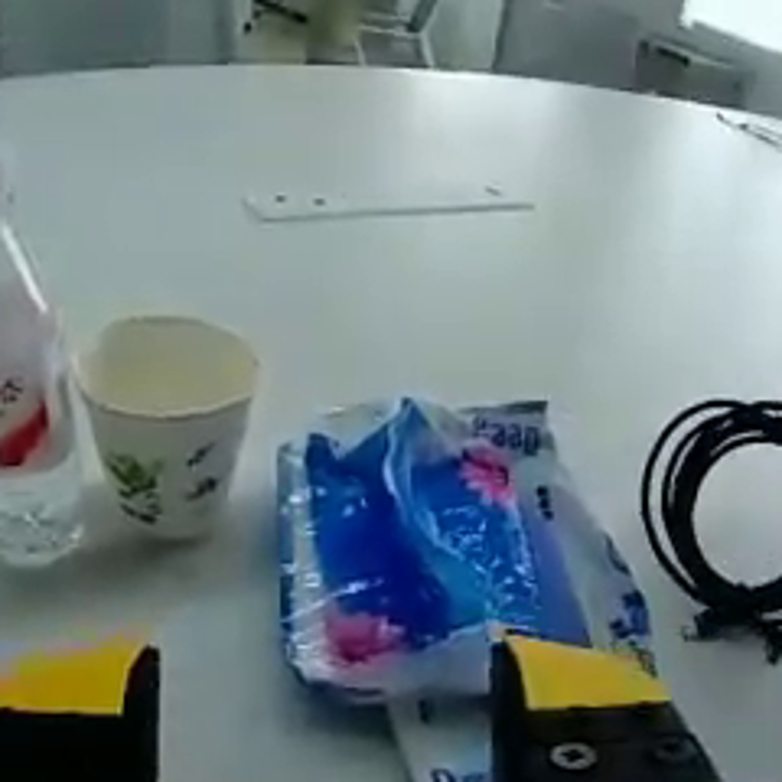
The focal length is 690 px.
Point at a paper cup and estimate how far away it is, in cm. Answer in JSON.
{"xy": [167, 421], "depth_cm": 24.3}
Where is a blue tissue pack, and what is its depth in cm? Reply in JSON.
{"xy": [438, 552], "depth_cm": 24.6}
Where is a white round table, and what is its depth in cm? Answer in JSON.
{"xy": [405, 291], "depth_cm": 49.4}
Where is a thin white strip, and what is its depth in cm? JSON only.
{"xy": [389, 200], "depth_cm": 63.4}
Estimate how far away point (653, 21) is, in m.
2.569
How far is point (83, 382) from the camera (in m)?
0.252
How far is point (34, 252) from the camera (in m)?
0.490
